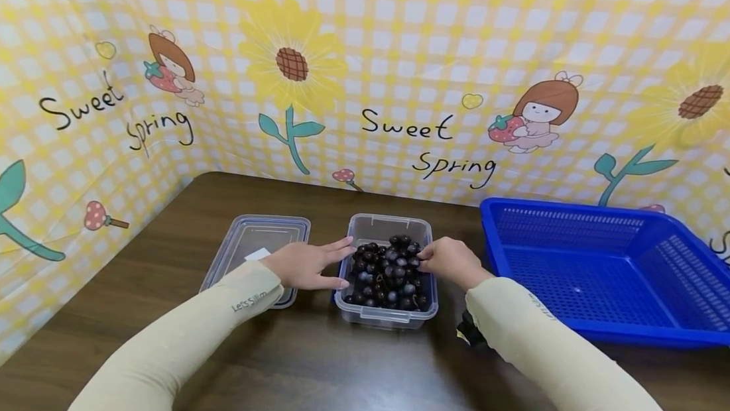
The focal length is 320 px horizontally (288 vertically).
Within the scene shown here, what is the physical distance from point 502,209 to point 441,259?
233 millimetres

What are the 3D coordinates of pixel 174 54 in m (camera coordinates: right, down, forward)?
(-0.315, -0.277, 0.534)

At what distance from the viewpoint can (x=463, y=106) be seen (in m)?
0.52

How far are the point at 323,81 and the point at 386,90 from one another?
0.338ft

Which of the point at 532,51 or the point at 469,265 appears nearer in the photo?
the point at 469,265

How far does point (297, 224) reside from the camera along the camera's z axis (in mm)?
633

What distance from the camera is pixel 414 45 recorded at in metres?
0.45

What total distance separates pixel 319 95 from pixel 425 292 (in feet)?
1.28

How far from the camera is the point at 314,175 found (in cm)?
71.2

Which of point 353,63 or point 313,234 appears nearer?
point 353,63

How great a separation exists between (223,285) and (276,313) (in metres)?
0.14

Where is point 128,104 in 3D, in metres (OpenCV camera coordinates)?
(-0.423, -0.200, 0.576)

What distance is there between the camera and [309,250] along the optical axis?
1.548 feet

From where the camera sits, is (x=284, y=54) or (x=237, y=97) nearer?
(x=284, y=54)

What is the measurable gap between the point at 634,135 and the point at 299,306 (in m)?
0.62

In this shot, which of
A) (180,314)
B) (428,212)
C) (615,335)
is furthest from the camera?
(428,212)

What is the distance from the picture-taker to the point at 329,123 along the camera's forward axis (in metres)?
0.58

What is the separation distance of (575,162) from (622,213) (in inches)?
5.64

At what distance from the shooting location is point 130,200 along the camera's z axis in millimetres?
590

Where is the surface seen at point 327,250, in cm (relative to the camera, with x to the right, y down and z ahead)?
(-5.6, 7.5, 48.5)

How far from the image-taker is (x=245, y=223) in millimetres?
614

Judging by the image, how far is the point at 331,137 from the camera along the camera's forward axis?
609mm

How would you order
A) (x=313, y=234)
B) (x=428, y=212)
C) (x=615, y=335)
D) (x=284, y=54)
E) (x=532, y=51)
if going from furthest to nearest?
(x=428, y=212) → (x=313, y=234) → (x=284, y=54) → (x=532, y=51) → (x=615, y=335)
